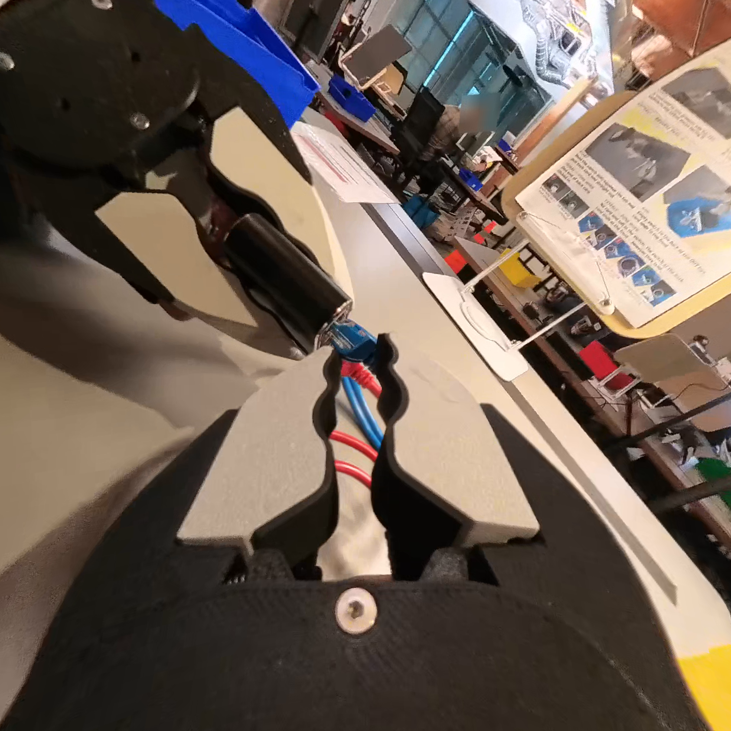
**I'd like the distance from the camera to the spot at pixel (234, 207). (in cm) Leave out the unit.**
15.5

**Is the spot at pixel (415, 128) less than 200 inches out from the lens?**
yes

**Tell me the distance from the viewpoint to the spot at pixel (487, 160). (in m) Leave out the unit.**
4.403

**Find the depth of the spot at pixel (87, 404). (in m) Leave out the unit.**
0.170

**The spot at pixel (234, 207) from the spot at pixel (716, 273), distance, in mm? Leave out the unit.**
612

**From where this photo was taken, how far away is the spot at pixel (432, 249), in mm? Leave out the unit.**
736

